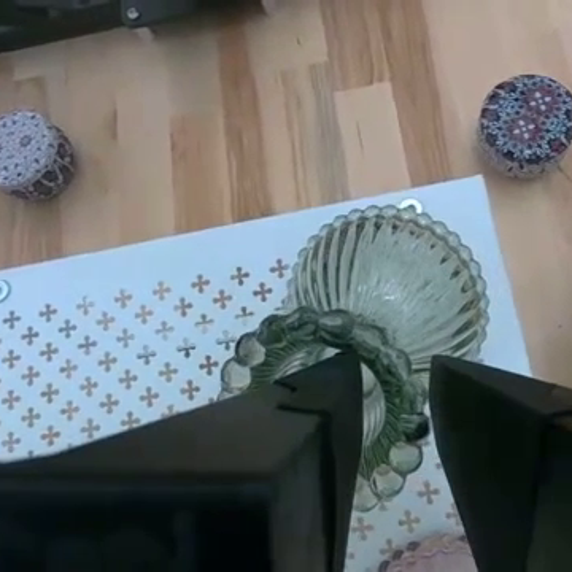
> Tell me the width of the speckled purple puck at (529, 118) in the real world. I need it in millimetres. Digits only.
61
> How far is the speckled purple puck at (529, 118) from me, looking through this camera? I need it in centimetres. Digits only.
32.9
